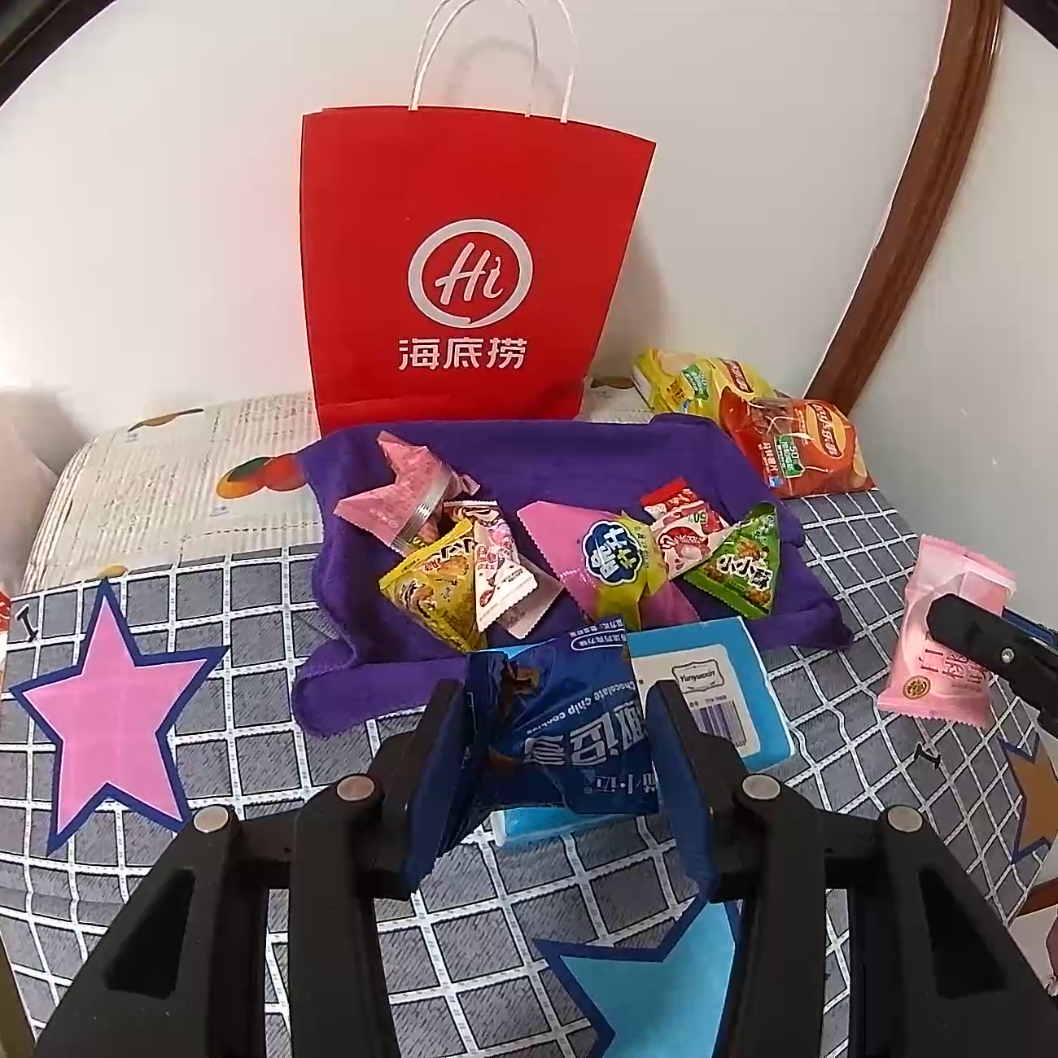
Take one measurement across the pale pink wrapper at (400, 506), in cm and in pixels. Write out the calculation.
Physical size ≈ 6.4 cm
Edge pixels: (380, 540), (432, 453)
Apparent size = √((432 − 380)² + (540 − 453)²) = 101 px
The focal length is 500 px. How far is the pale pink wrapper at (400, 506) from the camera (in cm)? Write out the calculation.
Depth = focal length × physical size / apparent size = 500 × 6.4 / 101 = 31.7 cm
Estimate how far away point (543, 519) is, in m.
0.298
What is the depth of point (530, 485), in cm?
38.7
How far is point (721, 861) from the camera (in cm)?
6.3
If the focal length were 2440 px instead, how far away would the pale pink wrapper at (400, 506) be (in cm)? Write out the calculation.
Depth = focal length × physical size / apparent size = 2440 × 6.4 / 101 = 154.6 cm
